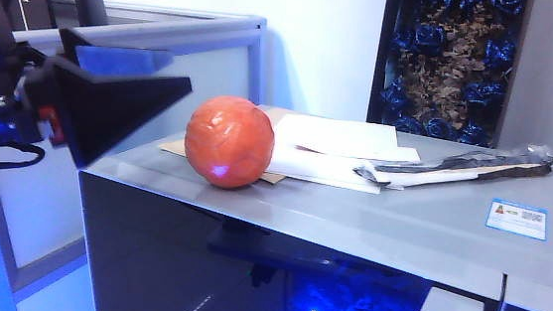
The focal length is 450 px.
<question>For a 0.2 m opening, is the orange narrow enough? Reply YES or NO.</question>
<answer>YES</answer>
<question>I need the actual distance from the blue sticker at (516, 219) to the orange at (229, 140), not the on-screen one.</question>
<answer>around 0.246 m</answer>
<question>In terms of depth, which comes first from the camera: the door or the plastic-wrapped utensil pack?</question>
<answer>the door</answer>
